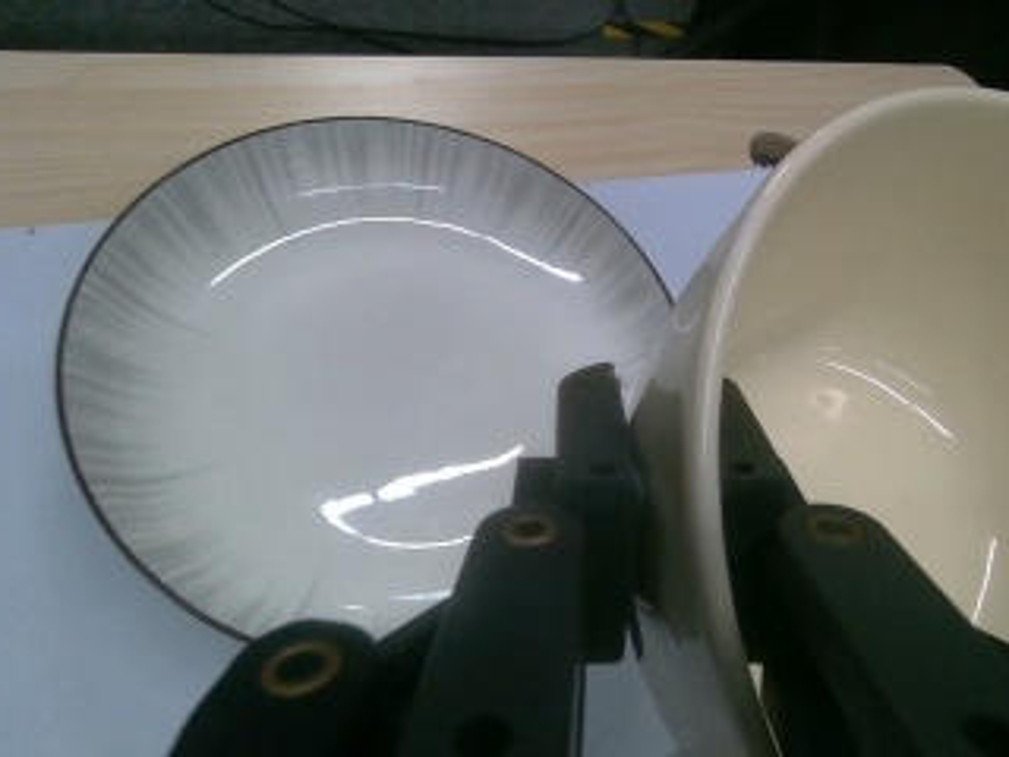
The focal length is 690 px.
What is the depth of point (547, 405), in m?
0.234
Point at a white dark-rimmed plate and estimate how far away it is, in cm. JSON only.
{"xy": [335, 361], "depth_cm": 21.6}
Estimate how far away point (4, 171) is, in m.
0.239
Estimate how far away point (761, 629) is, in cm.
6.9
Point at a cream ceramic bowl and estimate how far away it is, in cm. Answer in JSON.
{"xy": [985, 392], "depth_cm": 12.4}
